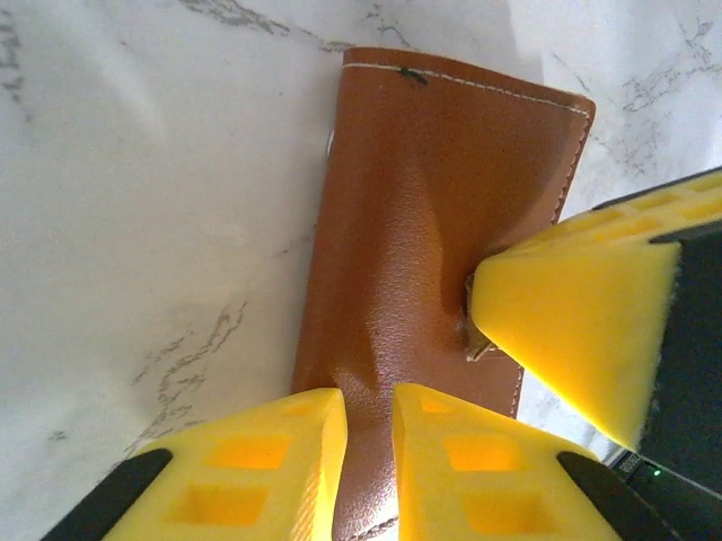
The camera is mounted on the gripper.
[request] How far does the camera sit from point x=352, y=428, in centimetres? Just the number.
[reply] 9.7
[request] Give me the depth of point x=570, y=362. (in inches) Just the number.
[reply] 3.0
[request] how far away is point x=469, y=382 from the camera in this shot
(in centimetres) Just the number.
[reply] 11.4
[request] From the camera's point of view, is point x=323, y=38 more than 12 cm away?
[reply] Nope
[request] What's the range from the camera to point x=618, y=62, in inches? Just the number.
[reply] 5.6
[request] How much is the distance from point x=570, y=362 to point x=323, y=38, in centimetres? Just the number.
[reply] 7.1
